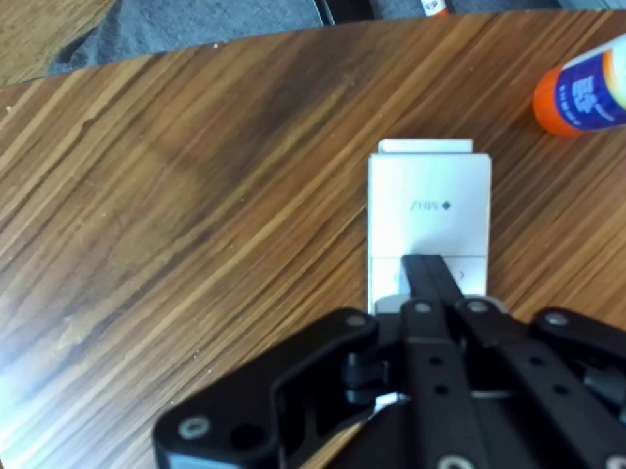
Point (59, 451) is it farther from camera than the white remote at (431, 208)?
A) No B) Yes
B
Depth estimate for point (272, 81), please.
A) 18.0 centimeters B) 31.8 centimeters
A
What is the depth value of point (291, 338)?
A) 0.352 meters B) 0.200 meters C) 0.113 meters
C
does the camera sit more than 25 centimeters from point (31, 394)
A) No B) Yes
A
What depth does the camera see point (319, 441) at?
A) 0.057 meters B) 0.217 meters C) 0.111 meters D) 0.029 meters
C
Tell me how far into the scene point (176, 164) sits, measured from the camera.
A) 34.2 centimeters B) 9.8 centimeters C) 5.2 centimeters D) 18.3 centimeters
D
